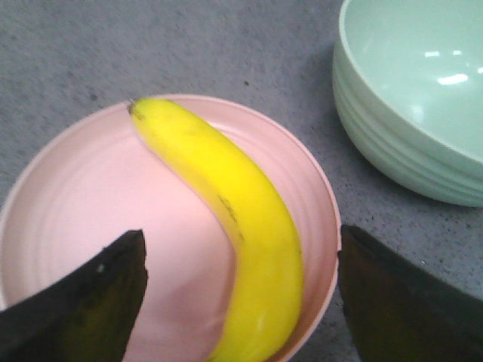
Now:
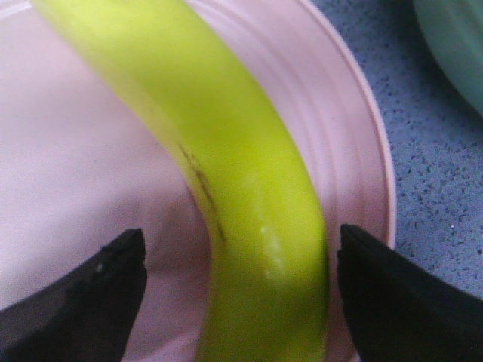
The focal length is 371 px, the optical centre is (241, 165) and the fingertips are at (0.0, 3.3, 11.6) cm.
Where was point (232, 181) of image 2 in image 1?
[245, 205]
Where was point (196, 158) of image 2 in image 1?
[227, 200]
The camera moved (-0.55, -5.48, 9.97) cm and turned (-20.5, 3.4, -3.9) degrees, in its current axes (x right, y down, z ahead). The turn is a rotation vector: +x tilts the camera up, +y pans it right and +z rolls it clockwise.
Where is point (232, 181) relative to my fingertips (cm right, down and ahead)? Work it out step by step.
Match in image 1: (245, 205)
Lens distortion: small
Corrected for the turn = (245, 205) rotated by (20.5, -3.4, 3.9) degrees = (224, 70)
Parallax in y = 70 − 181 = -111 px
Pixels from centre = 70 − 165 = -95 px
Depth = (focal length × move down − pixels from centre × move ahead) / parallax = (371 × (-5.48) − (-95) × 9.97) / (-111) = (-2033.08 − (-947.15)) / (-111) = -1085.93 / (-111) = 9.8 cm
Right of the camera = (x − centre x) × depth / focal length = (232 − 241) × 9.8 / 371 = -0.2 cm
Down from the camera = (y − centre y) × depth / focal length = (181 − 165) × 9.8 / 371 = 0.4 cm
From the fingertips = (right, down, depth) − fingertips = (-0.2, 0.4, 9.8) − (0.0, 3.3, 11.6) = (-0.2, -2.9, -1.8) cm
Would closing now pinch that exact spot? no
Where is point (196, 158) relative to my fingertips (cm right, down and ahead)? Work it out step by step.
Match in image 1: (227, 200)
Lens distortion: small
Corrected for the turn = (227, 200) rotated by (20.5, -3.4, 3.9) degrees = (206, 63)
Parallax in y = 63 − 158 = -95 px
Pixels from centre = 63 − 165 = -102 px
Depth = (focal length × move down − pixels from centre × move ahead) / parallax = (371 × (-5.48) − (-102) × 9.97) / (-95) = (-2033.08 − (-1016.94)) / (-95) = -1016.14 / (-95) = 10.7 cm
Right of the camera = (x − centre x) × depth / focal length = (196 − 241) × 10.7 / 371 = -1.3 cm
Down from the camera = (y − centre y) × depth / focal length = (158 − 165) × 10.7 / 371 = -0.2 cm
From the fingertips = (right, down, depth) − fingertips = (-1.3, -0.2, 10.7) − (0.0, 3.3, 11.6) = (-1.3, -3.5, -0.9) cm
Would closing now pinch that exact spot? no
